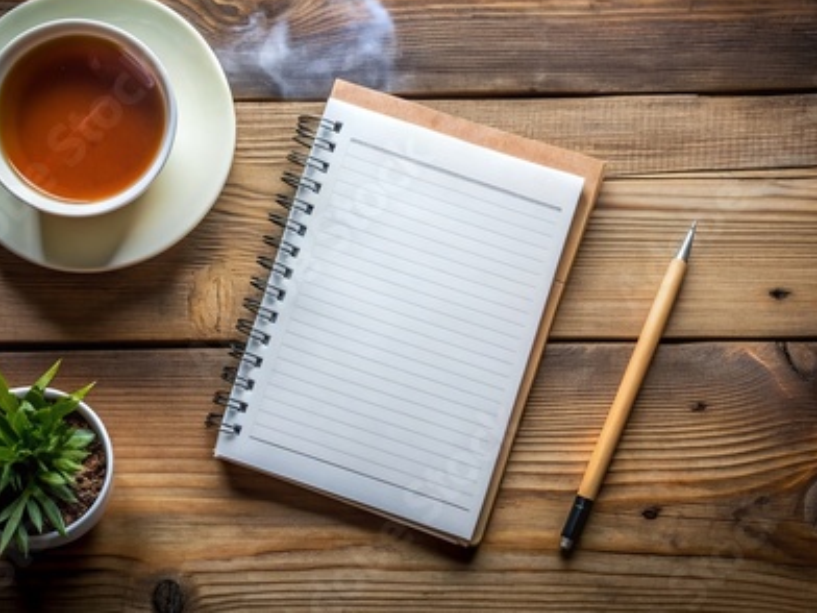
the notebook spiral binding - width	1.9cm.
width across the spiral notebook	15.3cm.
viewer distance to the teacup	88.0cm.
